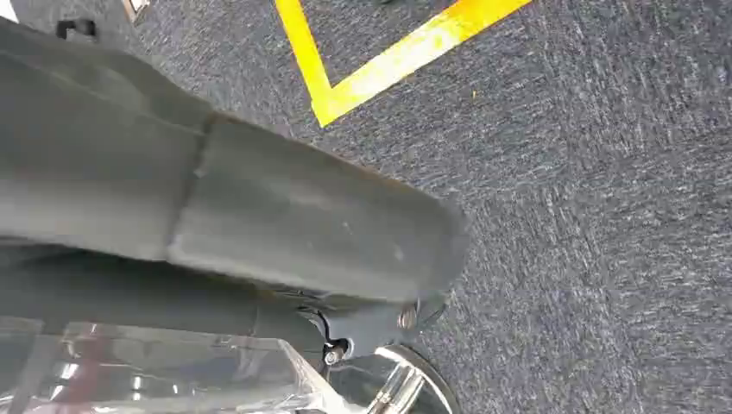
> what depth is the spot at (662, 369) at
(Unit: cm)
Around 51 centimeters
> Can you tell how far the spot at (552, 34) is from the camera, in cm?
Around 50 centimeters
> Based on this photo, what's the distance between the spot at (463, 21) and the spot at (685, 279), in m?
Around 0.47 meters
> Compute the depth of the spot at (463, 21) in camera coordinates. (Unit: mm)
Around 561 millimeters
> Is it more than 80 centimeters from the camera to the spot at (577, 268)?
No
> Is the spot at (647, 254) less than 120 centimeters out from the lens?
Yes
